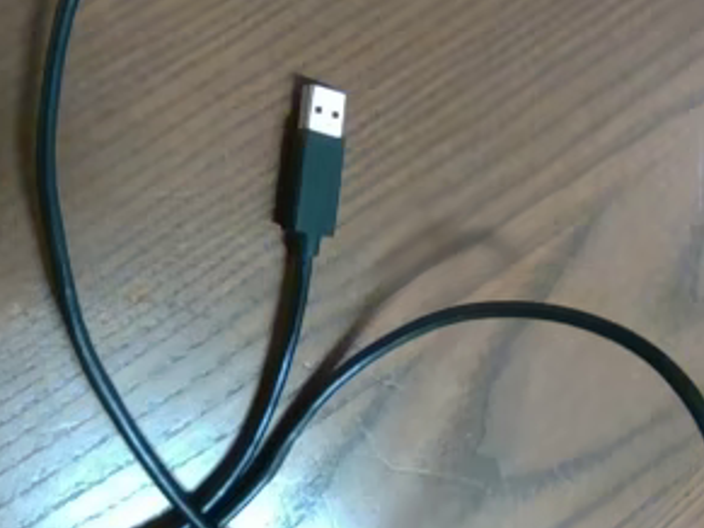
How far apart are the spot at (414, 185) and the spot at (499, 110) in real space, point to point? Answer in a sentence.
I'd say 37 mm.

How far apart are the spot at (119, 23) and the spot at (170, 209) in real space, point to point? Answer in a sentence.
I'd say 48 mm.

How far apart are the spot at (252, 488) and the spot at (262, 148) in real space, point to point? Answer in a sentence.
I'd say 92 mm.

